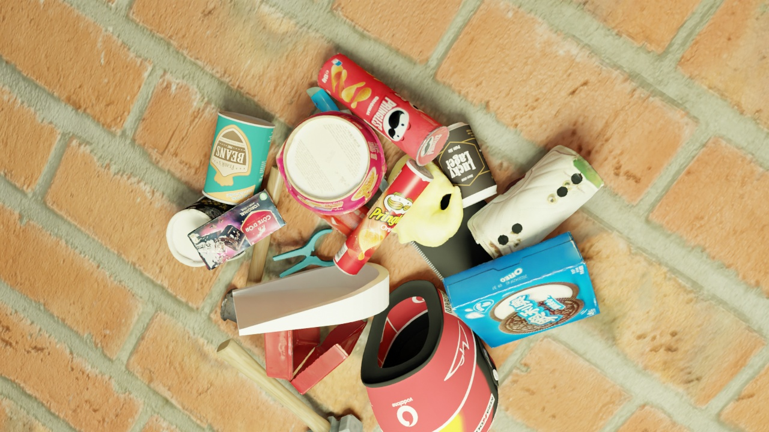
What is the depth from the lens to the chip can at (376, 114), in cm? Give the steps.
Edge pixels: (325, 62), (441, 150)
Physical size parallel to the image plane ~ 23.5 cm
Apparent size = sqrt((441 - 325)**2 + (150 - 62)**2) = 146 px
Focal length ~ 550 px
Distance = focal length * physical size / apparent size = 550 * 23.5 / 146 = 88.5 cm
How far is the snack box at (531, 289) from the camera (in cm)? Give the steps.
Edge pixels: (458, 317), (588, 268)
Physical size parallel to the image plane ~ 21.6 cm
Apparent size = sqrt((588 - 458)**2 + (317 - 268)**2) = 139 px
Distance = focal length * physical size / apparent size = 550 * 21.6 / 139 = 85.5 cm
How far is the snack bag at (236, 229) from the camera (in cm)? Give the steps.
Edge pixels: (198, 253), (276, 207)
Physical size parallel to the image plane ~ 15.5 cm
Apparent size = sqrt((276 - 198)**2 + (253 - 207)**2) = 91 px
Distance = focal length * physical size / apparent size = 550 * 15.5 / 91 = 93.7 cm
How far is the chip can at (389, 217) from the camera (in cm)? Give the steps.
Edge pixels: (423, 166), (340, 270)
Physical size parallel to the image plane ~ 21.7 cm
Apparent size = sqrt((423 - 340)**2 + (270 - 166)**2) = 133 px
Distance = focal length * physical size / apparent size = 550 * 21.7 / 133 = 89.7 cm
